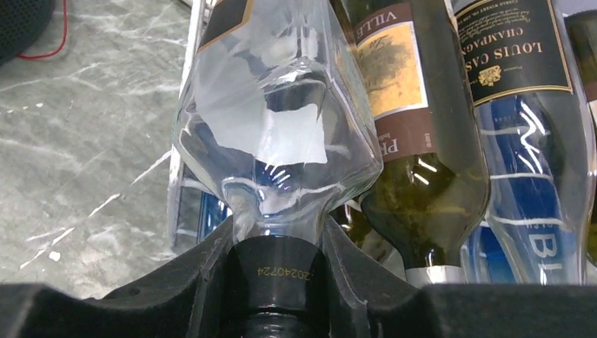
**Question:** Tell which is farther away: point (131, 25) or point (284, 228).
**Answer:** point (131, 25)

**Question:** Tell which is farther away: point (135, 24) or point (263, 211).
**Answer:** point (135, 24)

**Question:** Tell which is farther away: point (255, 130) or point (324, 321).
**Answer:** point (255, 130)

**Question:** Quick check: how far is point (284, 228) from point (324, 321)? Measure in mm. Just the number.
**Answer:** 29

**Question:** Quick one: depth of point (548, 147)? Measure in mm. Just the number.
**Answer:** 240

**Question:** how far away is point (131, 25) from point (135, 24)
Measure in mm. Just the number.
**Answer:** 3

